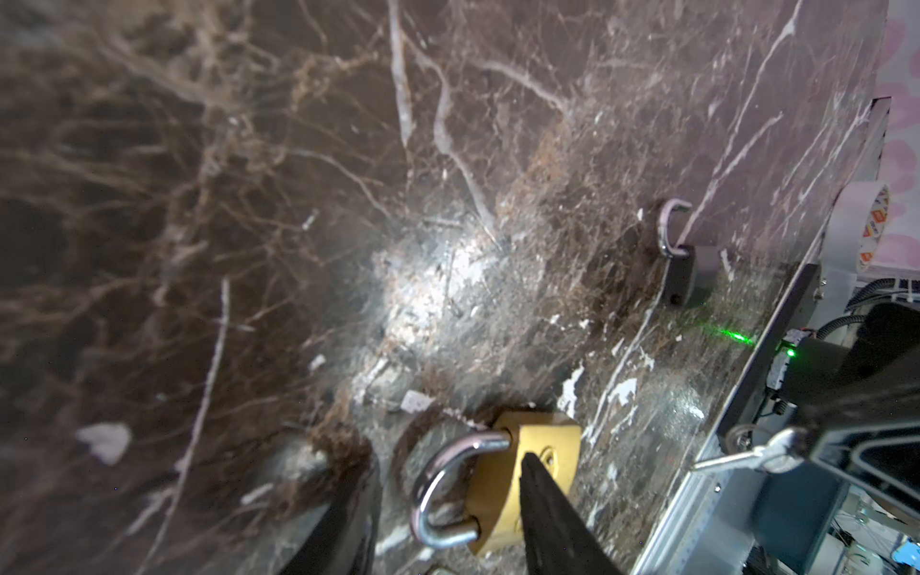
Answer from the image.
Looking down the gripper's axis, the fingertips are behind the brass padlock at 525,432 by 0.018 m.
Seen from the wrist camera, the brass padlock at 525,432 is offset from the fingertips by 0.028 m right.
